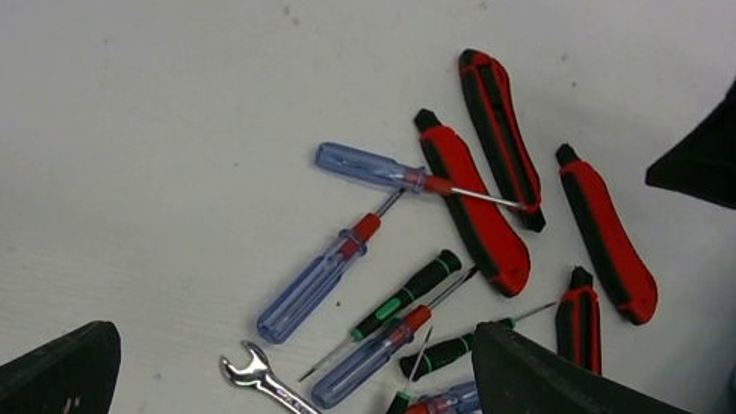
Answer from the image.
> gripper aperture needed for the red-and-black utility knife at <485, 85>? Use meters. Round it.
Roughly 0.03 meters.
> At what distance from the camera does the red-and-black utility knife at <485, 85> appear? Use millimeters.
Roughly 475 millimeters.
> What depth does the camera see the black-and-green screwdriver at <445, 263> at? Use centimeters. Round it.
Roughly 43 centimeters.
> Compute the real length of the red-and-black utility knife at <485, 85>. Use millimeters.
Roughly 153 millimeters.
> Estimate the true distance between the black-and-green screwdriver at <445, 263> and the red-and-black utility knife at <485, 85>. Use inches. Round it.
Roughly 6 inches.
